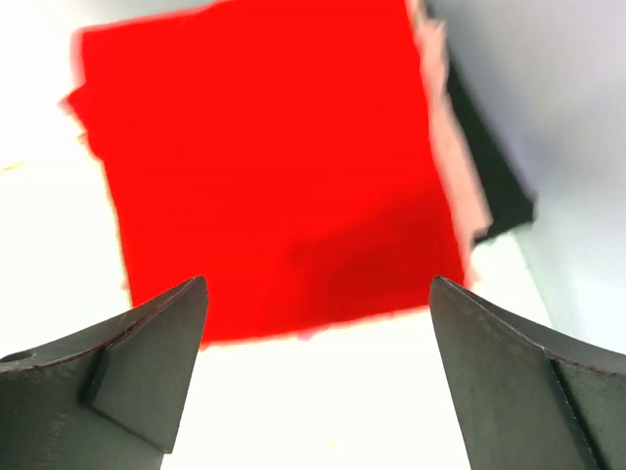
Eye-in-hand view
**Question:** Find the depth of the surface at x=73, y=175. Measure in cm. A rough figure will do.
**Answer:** Close to 35 cm.

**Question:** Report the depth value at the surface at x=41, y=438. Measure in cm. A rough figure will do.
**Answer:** Looks like 6 cm.

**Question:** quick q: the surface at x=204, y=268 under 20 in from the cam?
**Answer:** Yes

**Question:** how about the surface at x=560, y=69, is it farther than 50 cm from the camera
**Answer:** No

